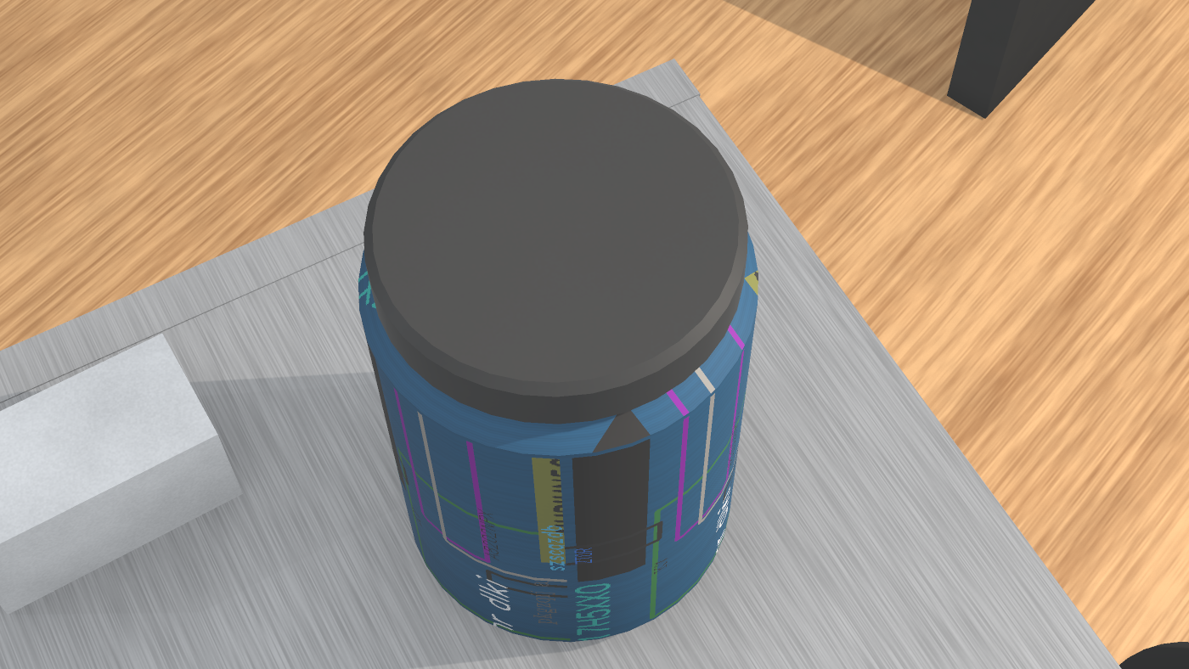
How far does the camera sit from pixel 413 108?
1808 millimetres

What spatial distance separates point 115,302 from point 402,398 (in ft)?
0.56

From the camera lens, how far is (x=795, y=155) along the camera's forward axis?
177.1 cm

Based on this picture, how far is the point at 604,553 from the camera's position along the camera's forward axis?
386 millimetres

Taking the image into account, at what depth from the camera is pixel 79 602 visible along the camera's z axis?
1.452 feet

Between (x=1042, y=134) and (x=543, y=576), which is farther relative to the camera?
(x=1042, y=134)

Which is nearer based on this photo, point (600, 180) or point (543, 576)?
point (600, 180)

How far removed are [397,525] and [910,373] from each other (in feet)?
4.05

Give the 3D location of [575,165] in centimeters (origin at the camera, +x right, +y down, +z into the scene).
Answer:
(-0.4, -3.5, 35.4)

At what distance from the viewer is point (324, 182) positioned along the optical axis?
1.76m

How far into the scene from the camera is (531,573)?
394 mm

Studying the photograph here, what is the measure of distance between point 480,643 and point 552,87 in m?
0.15

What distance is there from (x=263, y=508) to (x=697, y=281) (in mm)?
168

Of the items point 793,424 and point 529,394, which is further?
point 793,424

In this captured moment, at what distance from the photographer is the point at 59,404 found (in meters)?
0.43

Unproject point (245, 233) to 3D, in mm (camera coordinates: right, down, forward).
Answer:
(-350, -101, 1728)

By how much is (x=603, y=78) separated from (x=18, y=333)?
2.123 feet

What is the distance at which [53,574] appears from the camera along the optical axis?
0.44 m

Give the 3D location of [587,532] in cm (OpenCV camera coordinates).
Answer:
(-0.2, 4.3, 37.5)

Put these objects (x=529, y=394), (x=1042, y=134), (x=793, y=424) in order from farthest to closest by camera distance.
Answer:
(x=1042, y=134) > (x=793, y=424) > (x=529, y=394)

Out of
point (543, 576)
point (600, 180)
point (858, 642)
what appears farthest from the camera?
point (858, 642)

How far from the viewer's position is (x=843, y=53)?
1841 mm
